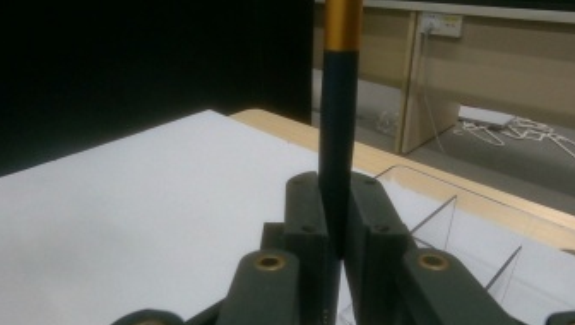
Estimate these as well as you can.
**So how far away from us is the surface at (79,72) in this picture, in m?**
About 0.82 meters.

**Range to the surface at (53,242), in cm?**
The surface at (53,242) sits about 34 centimeters away.

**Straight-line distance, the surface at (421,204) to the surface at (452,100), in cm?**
Roughly 147 centimeters in a straight line.

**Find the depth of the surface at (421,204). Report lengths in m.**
It's about 0.23 meters away.

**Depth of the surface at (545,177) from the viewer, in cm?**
Its depth is about 159 centimeters.

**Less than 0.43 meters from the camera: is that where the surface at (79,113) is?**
No.

